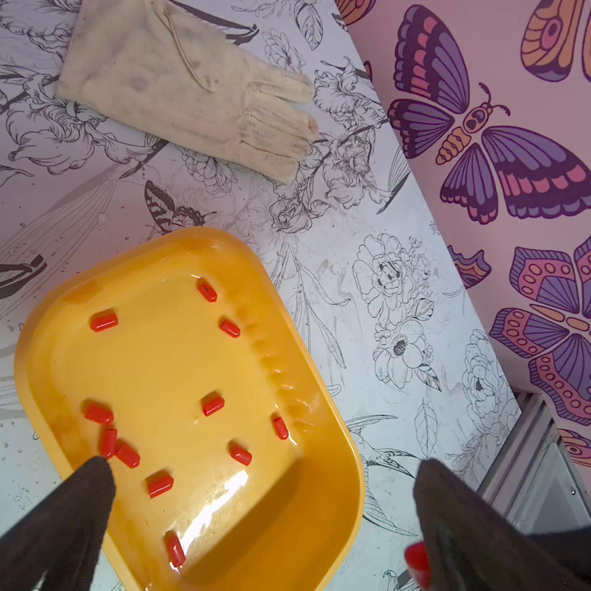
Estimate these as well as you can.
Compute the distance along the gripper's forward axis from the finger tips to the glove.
30.8 cm
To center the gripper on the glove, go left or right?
left
